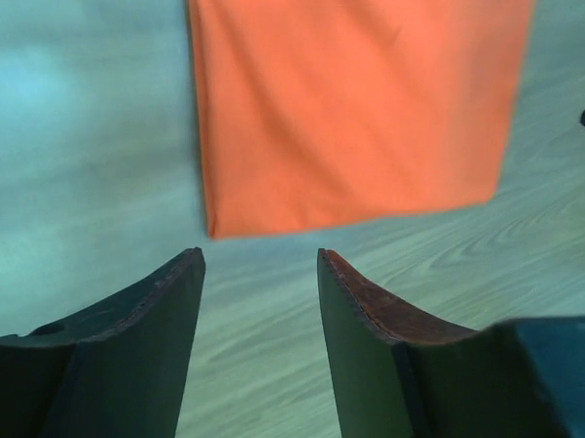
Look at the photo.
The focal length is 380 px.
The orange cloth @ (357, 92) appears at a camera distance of twenty-two centimetres.
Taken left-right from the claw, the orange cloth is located five centimetres right.
